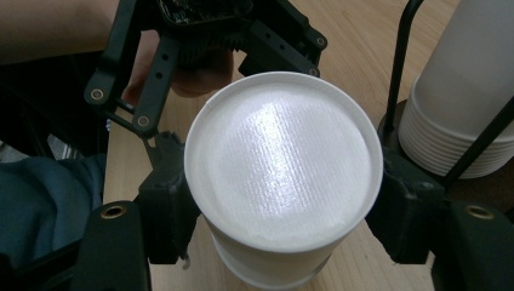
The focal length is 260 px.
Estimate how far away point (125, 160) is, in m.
0.302
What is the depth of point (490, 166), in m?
0.181
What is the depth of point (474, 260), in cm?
5.2
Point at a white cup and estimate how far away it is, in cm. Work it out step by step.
Position in the image: (284, 161)
Opposite edges: (202, 109), (347, 232)
Apparent size = √((347 − 202)² + (232 − 109)²) = 190 px
Real size ≈ 5.3 cm
Depth = focal length × real size ÷ apparent size = 260 × 5.3 ÷ 190 = 7.3 cm
